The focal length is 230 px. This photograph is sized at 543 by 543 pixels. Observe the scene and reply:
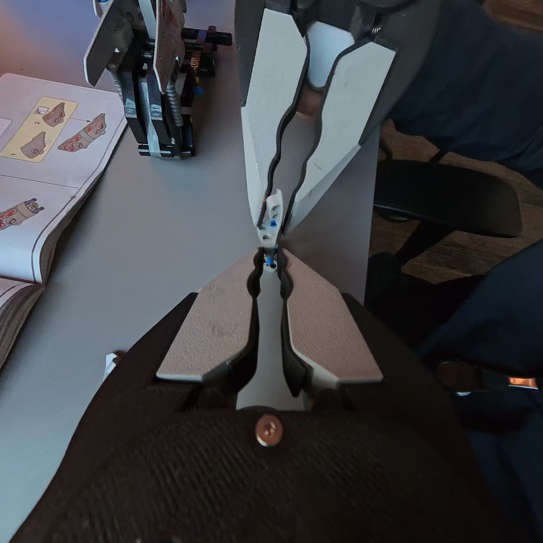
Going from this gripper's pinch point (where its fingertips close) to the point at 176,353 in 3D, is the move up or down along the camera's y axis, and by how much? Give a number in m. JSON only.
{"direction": "down", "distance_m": 0.040}

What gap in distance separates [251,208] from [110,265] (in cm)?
11.5

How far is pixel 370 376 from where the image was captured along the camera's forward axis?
6.5cm

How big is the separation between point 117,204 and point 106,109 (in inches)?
4.21

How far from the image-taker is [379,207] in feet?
0.999

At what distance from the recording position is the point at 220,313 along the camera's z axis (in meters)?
0.085

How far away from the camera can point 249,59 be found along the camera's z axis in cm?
11.2

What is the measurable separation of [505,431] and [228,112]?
0.350m

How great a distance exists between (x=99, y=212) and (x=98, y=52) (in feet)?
0.330

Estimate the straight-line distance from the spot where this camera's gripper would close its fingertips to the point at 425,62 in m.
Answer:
0.188

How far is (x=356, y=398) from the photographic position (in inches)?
2.35

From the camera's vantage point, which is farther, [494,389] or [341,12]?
[494,389]

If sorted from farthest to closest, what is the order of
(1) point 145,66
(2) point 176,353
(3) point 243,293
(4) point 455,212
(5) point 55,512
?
(4) point 455,212
(1) point 145,66
(3) point 243,293
(2) point 176,353
(5) point 55,512

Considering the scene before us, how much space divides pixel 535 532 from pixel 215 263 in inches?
10.40

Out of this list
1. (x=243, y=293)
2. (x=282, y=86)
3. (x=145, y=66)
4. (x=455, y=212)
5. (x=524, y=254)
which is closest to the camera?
(x=243, y=293)

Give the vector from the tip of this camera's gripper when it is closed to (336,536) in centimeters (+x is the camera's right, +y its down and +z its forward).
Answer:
(1.1, 5.8, -11.5)

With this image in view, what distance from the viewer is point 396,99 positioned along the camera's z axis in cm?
11.3

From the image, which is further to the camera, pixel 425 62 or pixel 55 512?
pixel 425 62

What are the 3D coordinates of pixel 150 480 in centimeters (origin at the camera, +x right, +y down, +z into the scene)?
(-2.3, 3.9, 4.3)

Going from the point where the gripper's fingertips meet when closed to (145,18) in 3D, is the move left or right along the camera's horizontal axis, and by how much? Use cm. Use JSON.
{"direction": "left", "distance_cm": 8.5}

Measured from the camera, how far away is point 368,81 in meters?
0.112

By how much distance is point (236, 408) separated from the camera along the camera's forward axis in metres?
0.146

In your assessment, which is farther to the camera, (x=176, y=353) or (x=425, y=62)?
(x=425, y=62)

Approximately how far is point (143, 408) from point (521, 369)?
25.6 centimetres

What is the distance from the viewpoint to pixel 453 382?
0.193 m

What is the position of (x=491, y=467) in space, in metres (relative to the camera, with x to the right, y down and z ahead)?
(0.155, 0.138, 0.160)

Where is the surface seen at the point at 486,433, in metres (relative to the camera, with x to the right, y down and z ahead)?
(0.157, 0.119, 0.167)
